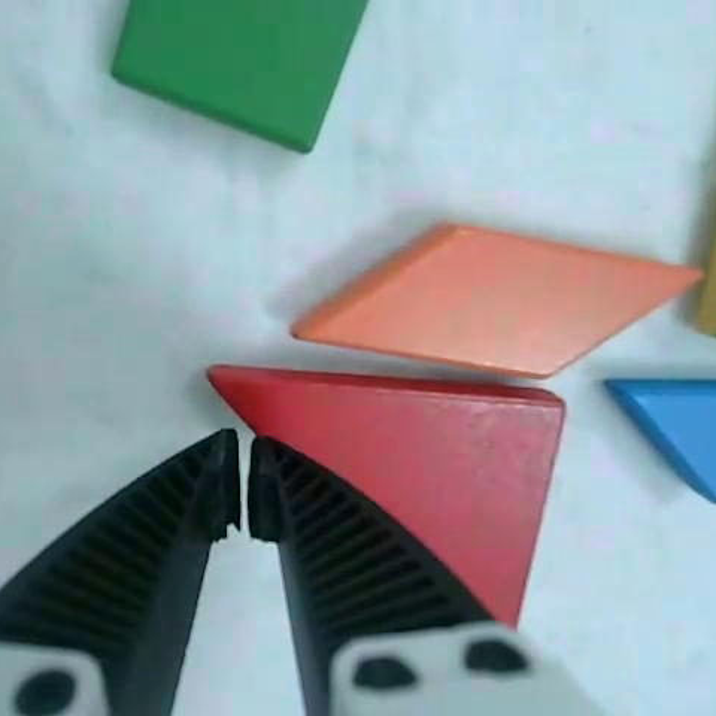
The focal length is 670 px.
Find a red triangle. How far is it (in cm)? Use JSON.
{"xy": [421, 455], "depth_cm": 13.8}
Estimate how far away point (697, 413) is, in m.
0.140
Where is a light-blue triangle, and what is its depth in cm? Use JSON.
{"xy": [682, 425], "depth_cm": 14.0}
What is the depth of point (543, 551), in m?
0.154
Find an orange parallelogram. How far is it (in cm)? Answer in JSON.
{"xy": [495, 299], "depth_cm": 13.0}
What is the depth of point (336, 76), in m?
0.112
